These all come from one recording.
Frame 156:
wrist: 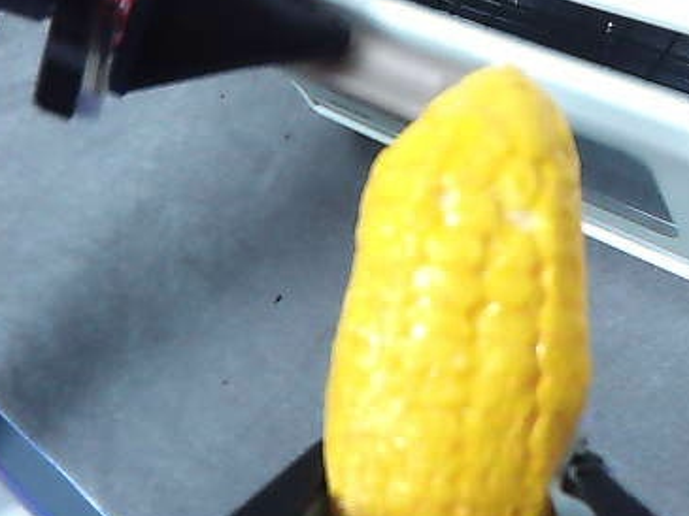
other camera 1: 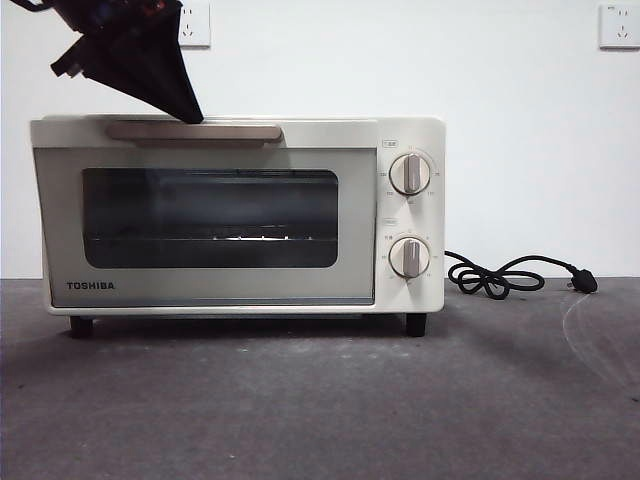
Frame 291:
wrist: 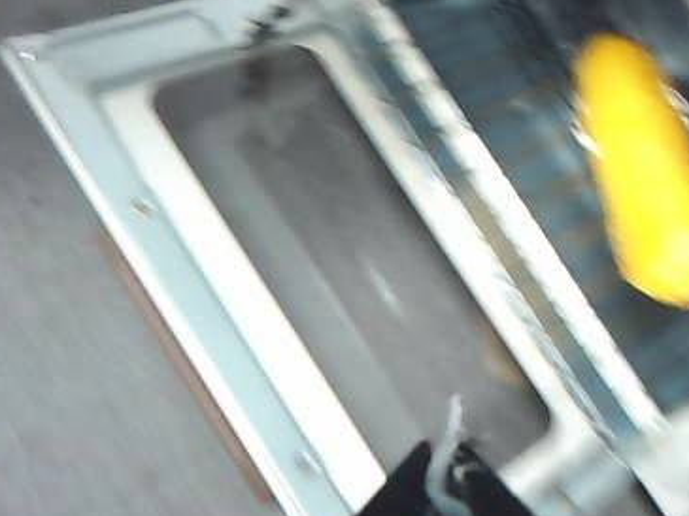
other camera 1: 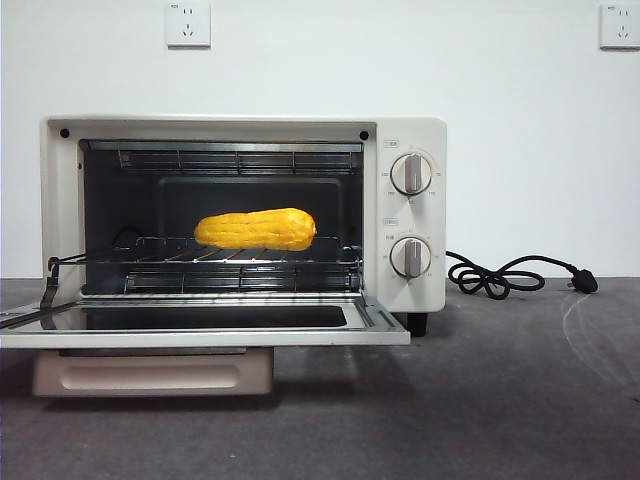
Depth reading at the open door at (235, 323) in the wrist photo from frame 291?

About 34.5 centimetres.

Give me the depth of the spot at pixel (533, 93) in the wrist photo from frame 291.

About 46.0 centimetres.

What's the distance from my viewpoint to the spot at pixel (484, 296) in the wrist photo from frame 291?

About 43.5 centimetres.

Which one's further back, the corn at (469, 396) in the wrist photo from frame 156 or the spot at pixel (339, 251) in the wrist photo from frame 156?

The spot at pixel (339, 251) in the wrist photo from frame 156.

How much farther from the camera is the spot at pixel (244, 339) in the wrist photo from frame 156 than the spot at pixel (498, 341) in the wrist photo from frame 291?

7.9 centimetres.

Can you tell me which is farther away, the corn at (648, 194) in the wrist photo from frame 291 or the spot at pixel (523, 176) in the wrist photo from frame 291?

The spot at pixel (523, 176) in the wrist photo from frame 291.

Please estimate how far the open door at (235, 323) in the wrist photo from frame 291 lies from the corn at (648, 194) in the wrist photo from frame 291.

About 19.1 centimetres.

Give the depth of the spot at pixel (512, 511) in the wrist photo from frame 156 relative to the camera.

About 10.3 centimetres.

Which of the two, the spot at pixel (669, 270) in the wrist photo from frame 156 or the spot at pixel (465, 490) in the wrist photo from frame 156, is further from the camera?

The spot at pixel (669, 270) in the wrist photo from frame 156.

